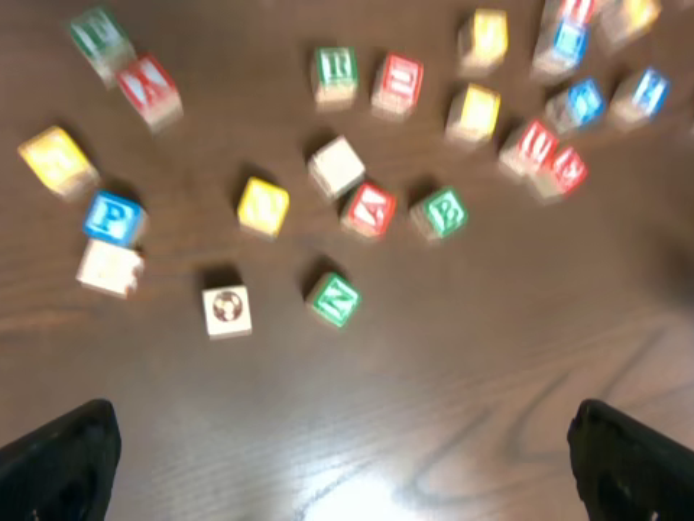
Side to side, the width of the green-bordered cube seen at (334, 298) is about 34 millimeters.
Looking through the camera, the soccer-ball block seen at (334, 165) is about 350 millimeters away.
